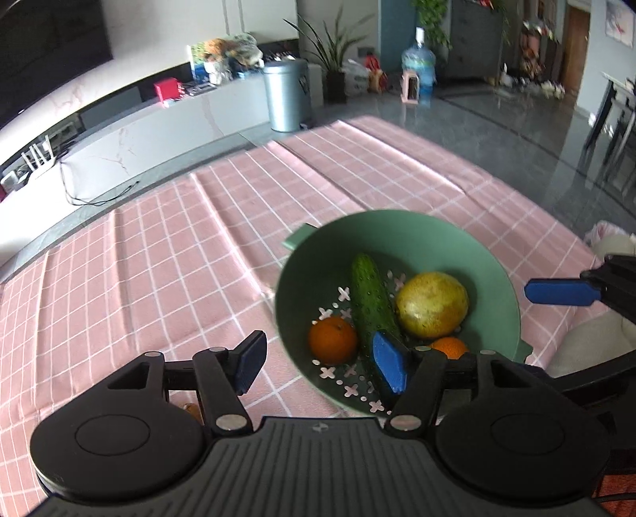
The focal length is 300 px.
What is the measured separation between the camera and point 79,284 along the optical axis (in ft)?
1.14

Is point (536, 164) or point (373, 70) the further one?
point (373, 70)

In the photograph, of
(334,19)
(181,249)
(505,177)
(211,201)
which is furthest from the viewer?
(334,19)

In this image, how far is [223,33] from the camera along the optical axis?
1.33 m

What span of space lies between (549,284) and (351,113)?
187.0 cm

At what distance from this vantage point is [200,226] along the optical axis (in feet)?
1.34

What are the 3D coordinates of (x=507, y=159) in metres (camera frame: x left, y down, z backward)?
(-1.054, -0.598, -1.343)

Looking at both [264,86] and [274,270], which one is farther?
[264,86]

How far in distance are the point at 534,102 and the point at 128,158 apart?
3.97 meters

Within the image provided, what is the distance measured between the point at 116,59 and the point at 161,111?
1.611ft

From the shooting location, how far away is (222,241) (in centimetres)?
38.3

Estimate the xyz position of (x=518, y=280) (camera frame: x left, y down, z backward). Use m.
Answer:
(-0.250, 0.018, -0.313)

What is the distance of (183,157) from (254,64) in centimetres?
73.0

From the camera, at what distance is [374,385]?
0.24 m

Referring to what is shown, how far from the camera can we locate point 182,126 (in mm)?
1383

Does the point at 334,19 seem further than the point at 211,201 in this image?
Yes

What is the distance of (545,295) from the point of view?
151 mm

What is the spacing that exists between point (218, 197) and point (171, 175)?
1147 millimetres

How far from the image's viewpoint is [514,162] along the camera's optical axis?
1.32 meters

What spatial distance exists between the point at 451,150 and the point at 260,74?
118.3 cm

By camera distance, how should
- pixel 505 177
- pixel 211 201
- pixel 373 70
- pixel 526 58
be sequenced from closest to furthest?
pixel 211 201 < pixel 505 177 < pixel 373 70 < pixel 526 58

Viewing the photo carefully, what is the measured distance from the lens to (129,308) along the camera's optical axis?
1.031 feet

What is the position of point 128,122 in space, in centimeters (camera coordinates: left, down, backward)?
(103.2, -77.4, -121.9)
